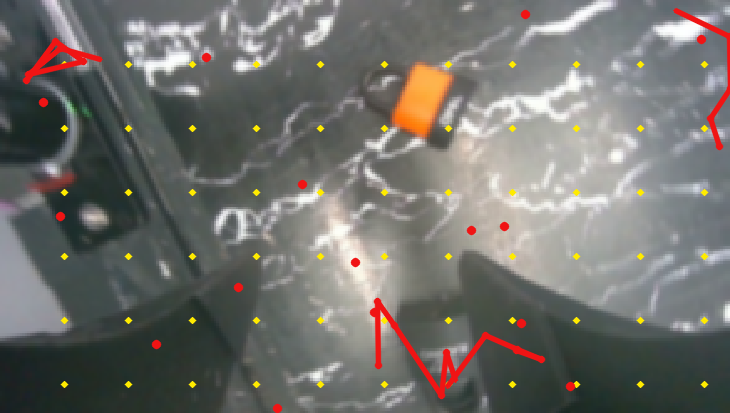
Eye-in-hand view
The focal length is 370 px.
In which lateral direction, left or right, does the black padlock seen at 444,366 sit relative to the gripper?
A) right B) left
A) right
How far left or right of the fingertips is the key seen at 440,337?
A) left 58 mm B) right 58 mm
B) right 58 mm
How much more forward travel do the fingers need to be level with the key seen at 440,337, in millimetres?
11 mm
